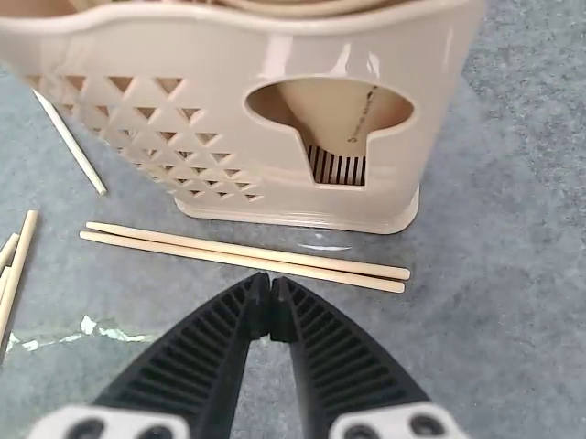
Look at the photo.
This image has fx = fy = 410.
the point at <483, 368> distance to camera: 19.8 cm.
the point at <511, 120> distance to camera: 23.4 cm.
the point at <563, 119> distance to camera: 22.9 cm.
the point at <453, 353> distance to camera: 20.3 cm.
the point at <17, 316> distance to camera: 25.1 cm.
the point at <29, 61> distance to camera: 12.1 cm.
